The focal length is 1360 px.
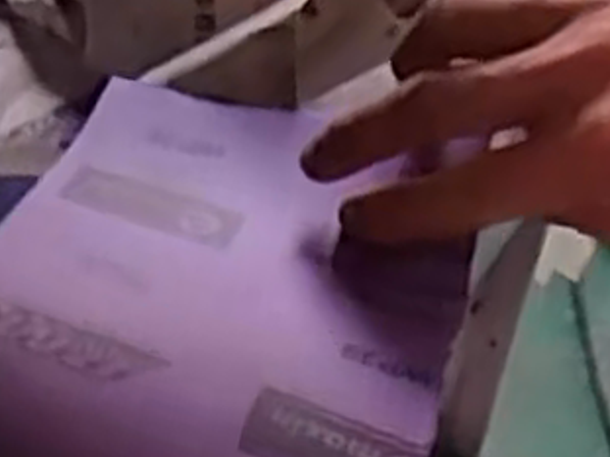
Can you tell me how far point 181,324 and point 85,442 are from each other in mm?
50

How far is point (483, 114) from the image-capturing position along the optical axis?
1.314ft

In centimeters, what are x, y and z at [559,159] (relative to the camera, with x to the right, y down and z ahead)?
(7.1, -1.9, 38.6)

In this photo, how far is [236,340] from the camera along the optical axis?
0.391 m

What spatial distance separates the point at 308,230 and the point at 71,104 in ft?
0.524

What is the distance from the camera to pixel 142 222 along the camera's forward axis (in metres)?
0.429

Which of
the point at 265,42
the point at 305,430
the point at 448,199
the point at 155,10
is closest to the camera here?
the point at 305,430

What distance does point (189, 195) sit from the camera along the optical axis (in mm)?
446

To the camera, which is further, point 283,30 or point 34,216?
point 283,30

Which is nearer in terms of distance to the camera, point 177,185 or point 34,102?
point 177,185

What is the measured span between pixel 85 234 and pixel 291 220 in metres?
0.067

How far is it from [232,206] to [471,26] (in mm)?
97

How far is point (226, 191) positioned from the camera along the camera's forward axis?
0.450 meters

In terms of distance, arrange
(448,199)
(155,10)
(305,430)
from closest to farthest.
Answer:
(305,430)
(448,199)
(155,10)

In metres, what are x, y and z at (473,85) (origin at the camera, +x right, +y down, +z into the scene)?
(0.048, -0.041, 0.398)

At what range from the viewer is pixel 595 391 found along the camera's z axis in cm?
103.2

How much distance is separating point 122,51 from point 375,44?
0.102 meters

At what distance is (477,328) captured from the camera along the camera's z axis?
0.750 metres

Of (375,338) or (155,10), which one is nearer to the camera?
(375,338)

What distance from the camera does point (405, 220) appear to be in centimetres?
41.7

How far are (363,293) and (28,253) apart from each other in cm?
10.3

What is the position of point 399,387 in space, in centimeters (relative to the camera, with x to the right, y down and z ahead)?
(2.7, 4.5, 38.9)
